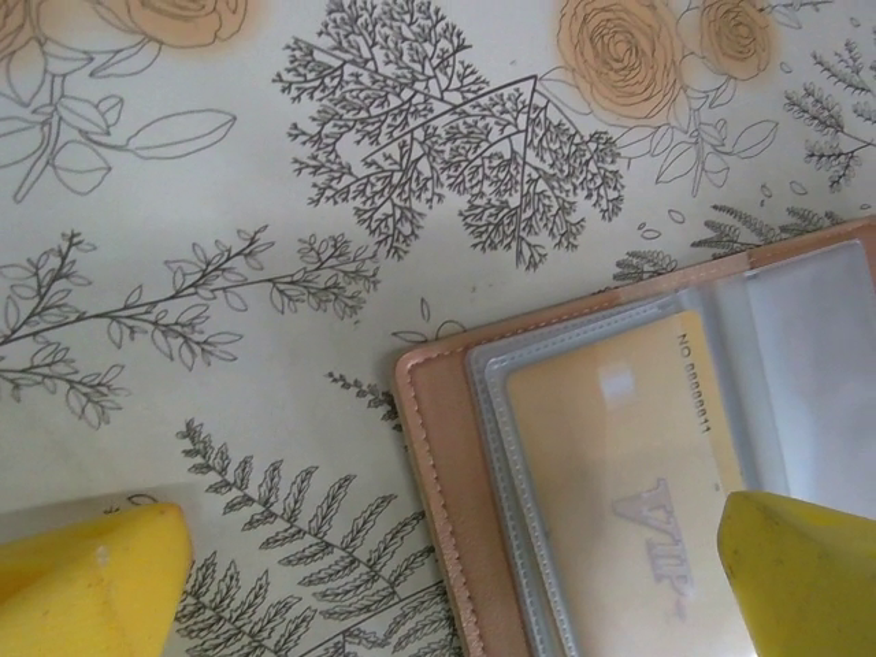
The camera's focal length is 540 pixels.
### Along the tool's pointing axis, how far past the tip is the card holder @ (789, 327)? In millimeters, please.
62

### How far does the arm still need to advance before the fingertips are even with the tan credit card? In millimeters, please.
26

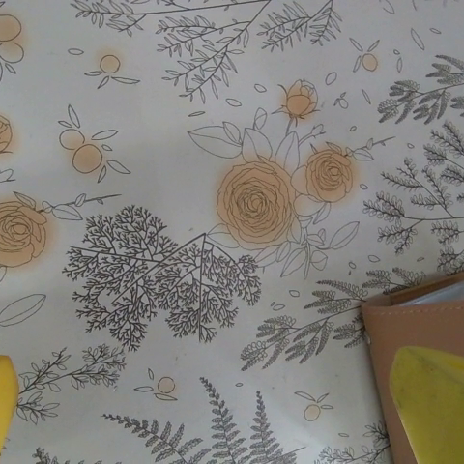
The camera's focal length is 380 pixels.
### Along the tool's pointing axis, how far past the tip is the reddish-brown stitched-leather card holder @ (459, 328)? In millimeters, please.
56

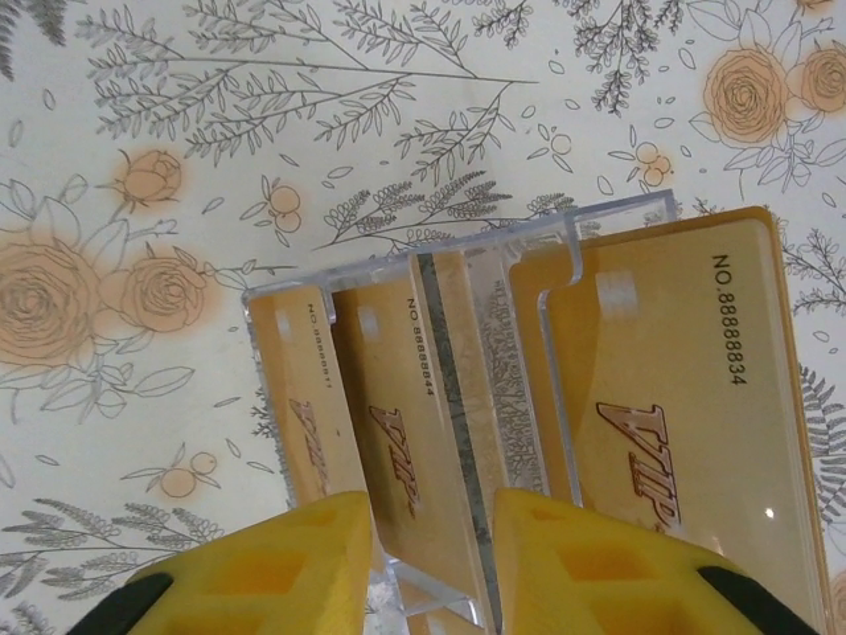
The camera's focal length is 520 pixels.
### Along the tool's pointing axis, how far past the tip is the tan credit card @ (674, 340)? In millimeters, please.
20

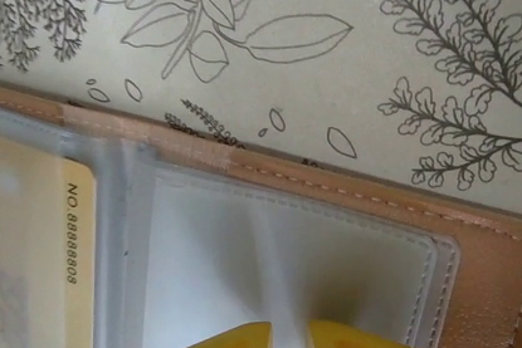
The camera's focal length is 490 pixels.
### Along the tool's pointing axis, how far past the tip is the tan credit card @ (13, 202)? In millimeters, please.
32

